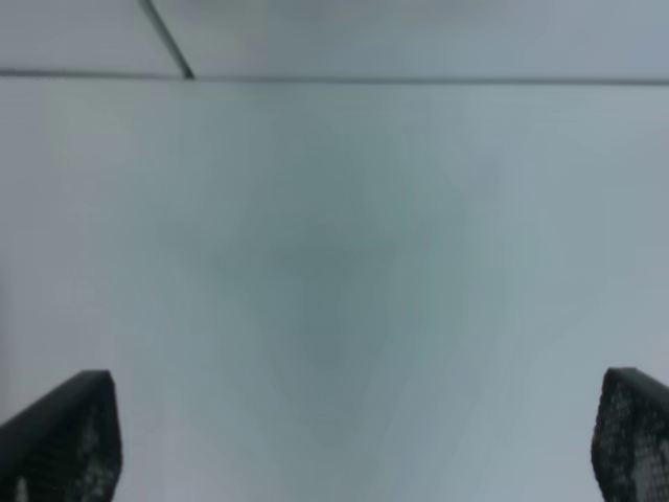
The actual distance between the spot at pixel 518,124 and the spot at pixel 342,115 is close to 9.9 cm.
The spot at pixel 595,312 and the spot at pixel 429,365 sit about 9.5 cm from each other.
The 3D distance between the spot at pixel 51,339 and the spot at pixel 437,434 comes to 21.2 cm.
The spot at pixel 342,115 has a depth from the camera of 35.6 cm.
